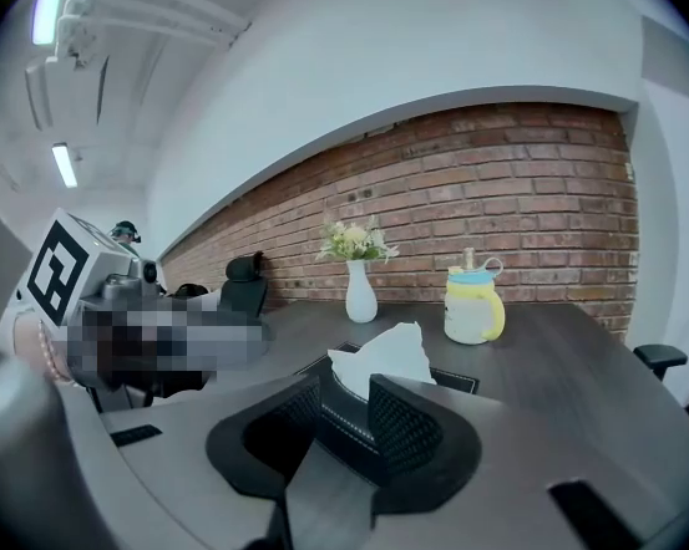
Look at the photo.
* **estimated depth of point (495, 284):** 53.8 centimetres
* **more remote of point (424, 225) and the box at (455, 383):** point (424, 225)
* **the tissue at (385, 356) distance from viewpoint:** 19.2 centimetres
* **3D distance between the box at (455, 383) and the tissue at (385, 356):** 8.3 centimetres
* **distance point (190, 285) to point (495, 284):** 173.7 centimetres
